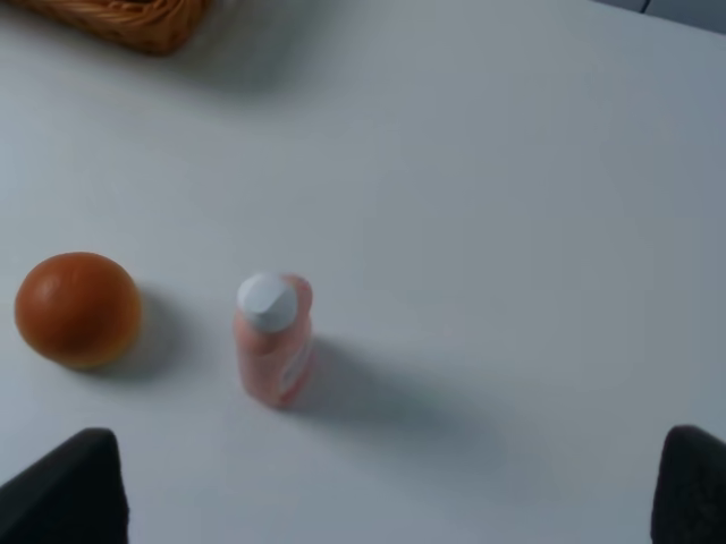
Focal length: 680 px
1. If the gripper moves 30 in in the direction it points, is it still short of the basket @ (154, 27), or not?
nope
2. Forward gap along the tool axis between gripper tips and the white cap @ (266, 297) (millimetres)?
~178 mm
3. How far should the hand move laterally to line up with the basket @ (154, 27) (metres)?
0.141 m left
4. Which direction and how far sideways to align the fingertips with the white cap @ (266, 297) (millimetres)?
46 mm left
